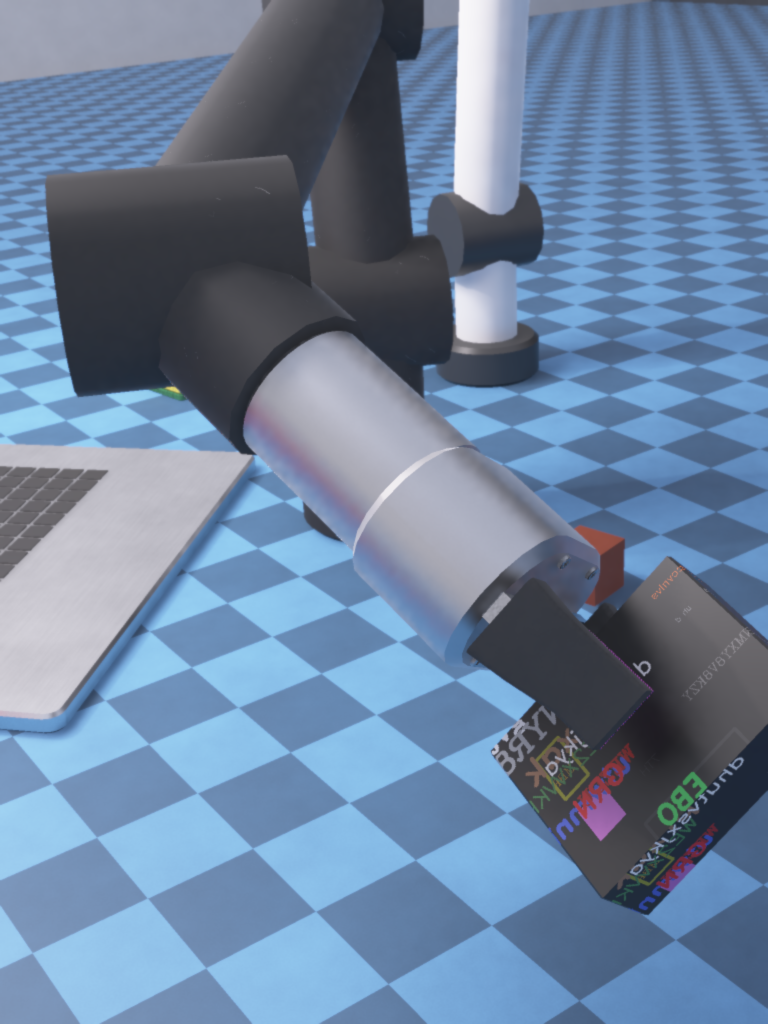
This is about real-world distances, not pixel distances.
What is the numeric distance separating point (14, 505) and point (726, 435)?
0.525m

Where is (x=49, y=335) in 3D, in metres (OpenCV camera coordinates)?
(-0.334, -0.176, 1.341)

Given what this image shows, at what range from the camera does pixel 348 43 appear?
0.700 metres

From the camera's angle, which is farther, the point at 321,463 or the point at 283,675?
the point at 283,675

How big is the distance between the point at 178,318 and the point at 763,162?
5.421 feet

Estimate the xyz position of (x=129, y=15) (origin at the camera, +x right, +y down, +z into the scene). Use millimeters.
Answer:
(-651, -1271, 3437)

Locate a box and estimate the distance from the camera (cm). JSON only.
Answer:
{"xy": [662, 751], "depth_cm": 39.8}

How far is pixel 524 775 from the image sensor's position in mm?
426

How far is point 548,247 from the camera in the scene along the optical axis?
5.114ft

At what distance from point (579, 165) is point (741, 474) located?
114.8 cm

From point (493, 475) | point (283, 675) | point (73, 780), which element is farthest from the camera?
point (283, 675)

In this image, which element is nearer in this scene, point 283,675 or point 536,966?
point 536,966

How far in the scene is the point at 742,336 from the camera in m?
1.228

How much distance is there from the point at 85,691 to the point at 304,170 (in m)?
0.308

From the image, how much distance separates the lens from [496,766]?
0.652 m

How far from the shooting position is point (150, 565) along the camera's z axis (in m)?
0.841

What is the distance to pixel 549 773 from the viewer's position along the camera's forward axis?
1.380 feet

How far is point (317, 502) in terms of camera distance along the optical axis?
0.456m
